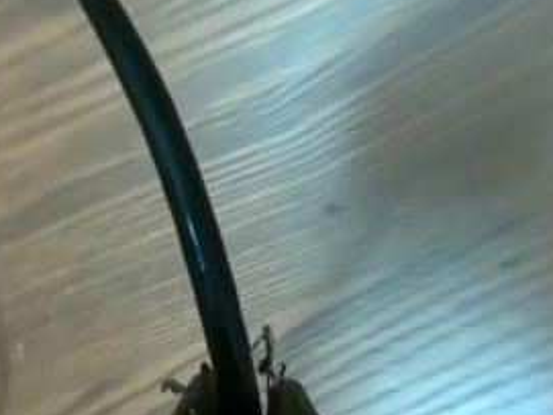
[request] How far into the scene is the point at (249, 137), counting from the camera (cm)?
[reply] 28.1 centimeters, roughly.
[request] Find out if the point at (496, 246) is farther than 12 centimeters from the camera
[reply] yep
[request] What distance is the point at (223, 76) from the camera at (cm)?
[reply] The point at (223, 76) sits about 27.6 centimeters away.
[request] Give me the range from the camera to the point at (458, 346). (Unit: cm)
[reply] Approximately 29.0 centimeters.
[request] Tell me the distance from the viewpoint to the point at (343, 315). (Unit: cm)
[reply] Its depth is about 29.5 centimeters.
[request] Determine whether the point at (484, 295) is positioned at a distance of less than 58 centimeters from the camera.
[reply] yep
